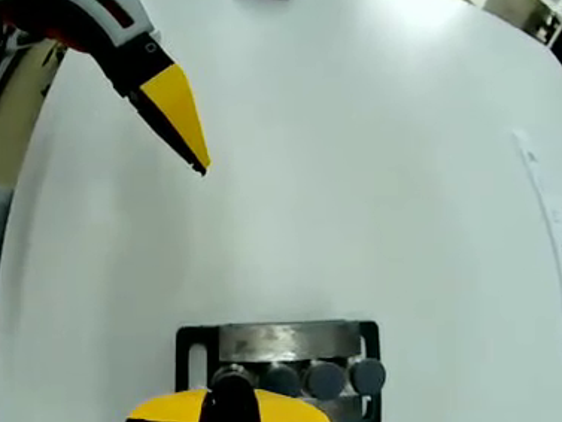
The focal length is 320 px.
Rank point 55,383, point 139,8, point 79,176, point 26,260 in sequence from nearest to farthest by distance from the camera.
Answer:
point 139,8 → point 55,383 → point 26,260 → point 79,176

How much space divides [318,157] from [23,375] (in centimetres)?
29.8

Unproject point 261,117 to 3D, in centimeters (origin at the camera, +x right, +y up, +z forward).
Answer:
(-1.5, 8.5, 27.9)

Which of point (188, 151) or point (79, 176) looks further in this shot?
point (79, 176)

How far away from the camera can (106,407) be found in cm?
15.9

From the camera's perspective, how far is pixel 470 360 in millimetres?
211

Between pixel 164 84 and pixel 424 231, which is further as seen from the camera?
pixel 424 231

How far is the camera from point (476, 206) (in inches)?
10.86

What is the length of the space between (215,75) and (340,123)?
0.433 feet

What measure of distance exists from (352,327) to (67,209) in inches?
9.03

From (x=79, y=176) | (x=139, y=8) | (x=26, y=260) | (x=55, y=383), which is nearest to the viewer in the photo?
(x=139, y=8)

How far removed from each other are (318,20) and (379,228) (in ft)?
0.982

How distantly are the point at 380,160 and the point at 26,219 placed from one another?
0.317m

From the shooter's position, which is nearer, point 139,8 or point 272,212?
point 139,8

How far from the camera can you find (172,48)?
313mm

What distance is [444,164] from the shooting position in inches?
11.43

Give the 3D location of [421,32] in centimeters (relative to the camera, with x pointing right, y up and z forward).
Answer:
(23.4, 28.5, 41.3)

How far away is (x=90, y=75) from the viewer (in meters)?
0.285

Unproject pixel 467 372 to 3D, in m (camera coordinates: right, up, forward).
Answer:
(0.162, -0.124, 0.206)

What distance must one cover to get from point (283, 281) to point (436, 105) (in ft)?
0.912

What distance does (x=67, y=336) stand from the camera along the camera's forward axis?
0.175 meters

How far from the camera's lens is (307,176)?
25.7 cm

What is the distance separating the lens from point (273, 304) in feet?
0.684
